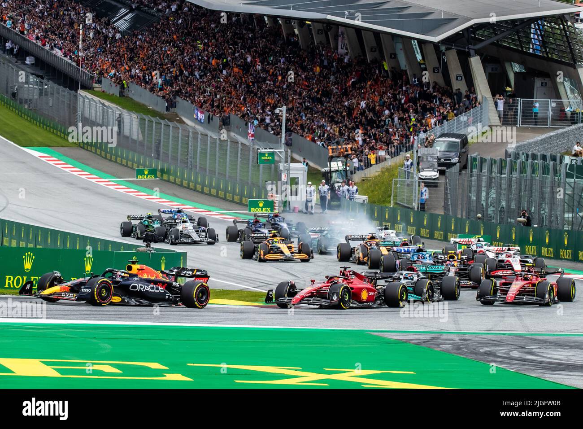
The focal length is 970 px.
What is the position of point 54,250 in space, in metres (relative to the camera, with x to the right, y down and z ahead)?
(-5.48, 0.84, 22.42)

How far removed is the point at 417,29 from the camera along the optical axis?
49.5 meters

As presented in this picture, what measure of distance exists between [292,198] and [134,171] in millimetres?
10917

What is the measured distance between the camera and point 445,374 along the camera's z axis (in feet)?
43.0

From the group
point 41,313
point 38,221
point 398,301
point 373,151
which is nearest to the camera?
point 41,313

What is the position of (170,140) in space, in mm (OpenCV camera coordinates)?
(-6016, -3694, 48250)

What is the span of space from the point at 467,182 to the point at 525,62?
666 inches

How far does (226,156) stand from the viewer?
150 feet

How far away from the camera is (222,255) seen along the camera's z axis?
30.7 metres

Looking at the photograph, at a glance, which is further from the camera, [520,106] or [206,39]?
[206,39]

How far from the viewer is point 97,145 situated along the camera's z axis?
176 ft

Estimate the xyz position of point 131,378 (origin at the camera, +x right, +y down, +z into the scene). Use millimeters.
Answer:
(-1938, 1982, 11719)

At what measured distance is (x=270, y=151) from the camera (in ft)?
135

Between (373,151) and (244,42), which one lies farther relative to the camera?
(244,42)

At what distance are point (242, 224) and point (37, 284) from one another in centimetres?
1912

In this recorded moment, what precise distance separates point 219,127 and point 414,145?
15642mm

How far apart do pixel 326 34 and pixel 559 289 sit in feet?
136

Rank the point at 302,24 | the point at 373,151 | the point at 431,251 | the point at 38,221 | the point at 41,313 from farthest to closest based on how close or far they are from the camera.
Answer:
the point at 302,24
the point at 373,151
the point at 38,221
the point at 431,251
the point at 41,313

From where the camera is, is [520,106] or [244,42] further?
[244,42]

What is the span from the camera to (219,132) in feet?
184

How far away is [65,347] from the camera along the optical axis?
45.2ft

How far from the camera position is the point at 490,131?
1907 inches
